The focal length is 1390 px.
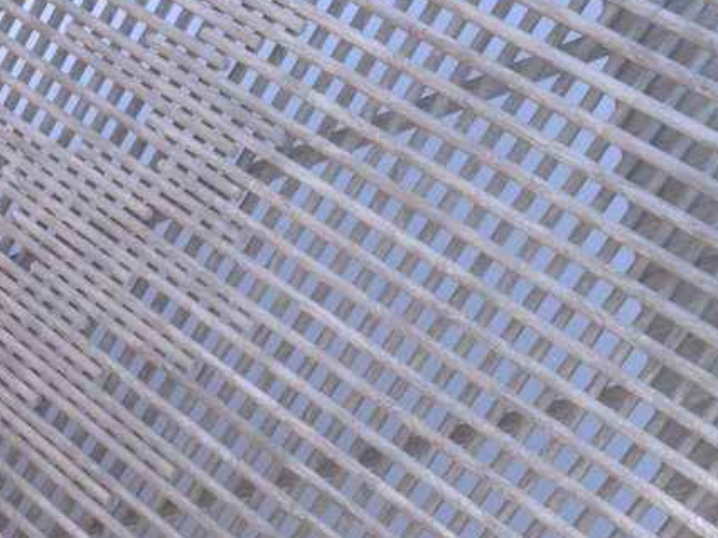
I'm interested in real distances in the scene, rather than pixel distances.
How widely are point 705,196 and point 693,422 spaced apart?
0.51 metres

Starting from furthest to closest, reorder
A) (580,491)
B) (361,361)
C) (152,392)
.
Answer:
(361,361), (152,392), (580,491)

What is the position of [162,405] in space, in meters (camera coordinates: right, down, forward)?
(-0.48, 0.32, 3.50)

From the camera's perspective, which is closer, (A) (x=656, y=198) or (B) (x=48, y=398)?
(A) (x=656, y=198)

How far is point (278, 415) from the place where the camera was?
11.0ft

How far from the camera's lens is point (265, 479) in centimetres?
332

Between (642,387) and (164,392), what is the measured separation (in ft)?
3.99

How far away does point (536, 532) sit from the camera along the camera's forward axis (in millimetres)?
3060

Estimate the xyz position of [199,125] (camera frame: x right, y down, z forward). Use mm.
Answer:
(-400, -336, 3699)

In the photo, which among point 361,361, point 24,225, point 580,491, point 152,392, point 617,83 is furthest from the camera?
point 361,361

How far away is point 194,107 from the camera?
12.2ft

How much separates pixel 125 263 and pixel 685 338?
4.62 feet

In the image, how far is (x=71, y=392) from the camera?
363 centimetres

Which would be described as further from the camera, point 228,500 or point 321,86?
point 321,86

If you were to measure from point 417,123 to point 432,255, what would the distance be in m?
0.32

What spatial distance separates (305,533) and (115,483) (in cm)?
54

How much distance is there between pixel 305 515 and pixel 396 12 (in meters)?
1.16

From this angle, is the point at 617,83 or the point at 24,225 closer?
the point at 617,83

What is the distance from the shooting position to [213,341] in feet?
16.3

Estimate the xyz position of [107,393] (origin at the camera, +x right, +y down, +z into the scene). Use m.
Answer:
(-0.64, 0.30, 3.59)

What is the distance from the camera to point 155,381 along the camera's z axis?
5.07 meters

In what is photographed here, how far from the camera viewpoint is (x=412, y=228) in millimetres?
4684

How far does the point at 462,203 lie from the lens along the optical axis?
4615mm
